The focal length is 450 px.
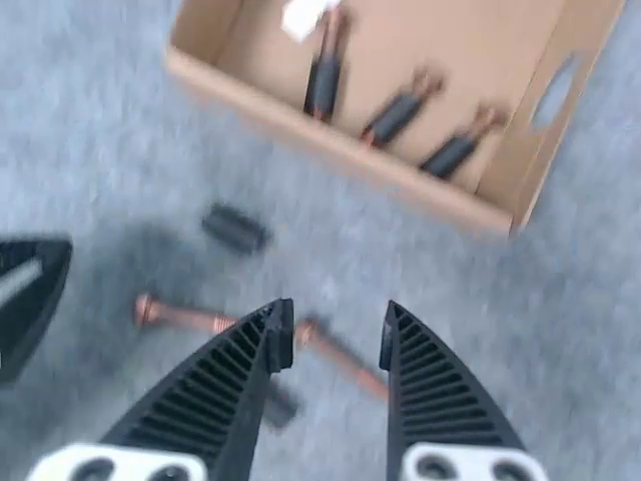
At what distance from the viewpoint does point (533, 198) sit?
22.3 cm

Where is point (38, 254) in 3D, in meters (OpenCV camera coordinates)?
(-0.128, 0.006, 0.198)

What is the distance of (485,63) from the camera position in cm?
28.8

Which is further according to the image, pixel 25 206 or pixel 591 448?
pixel 591 448

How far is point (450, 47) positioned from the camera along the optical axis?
28.6 cm

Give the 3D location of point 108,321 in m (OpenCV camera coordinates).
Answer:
(-0.132, 0.048, 0.269)

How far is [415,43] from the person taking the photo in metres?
0.284

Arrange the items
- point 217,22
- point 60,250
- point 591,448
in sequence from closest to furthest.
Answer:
point 60,250, point 217,22, point 591,448

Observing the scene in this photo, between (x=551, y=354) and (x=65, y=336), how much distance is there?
301 mm

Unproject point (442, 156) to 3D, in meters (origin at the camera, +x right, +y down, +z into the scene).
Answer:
(0.067, -0.051, 0.272)

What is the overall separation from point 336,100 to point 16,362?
0.211 meters

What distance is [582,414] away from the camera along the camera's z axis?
297 millimetres

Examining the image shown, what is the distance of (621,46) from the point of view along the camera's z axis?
300mm

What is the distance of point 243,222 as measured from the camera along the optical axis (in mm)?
262

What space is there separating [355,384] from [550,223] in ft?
0.533

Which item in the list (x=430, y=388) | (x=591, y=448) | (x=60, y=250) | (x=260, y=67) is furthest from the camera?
(x=591, y=448)

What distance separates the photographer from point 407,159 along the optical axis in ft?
0.927

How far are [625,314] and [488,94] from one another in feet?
0.558

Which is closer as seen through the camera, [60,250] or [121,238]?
[60,250]

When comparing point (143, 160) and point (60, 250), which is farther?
point (143, 160)

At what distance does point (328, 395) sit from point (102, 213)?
0.175 metres

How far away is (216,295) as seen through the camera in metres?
0.275

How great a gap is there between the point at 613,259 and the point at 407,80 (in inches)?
7.02
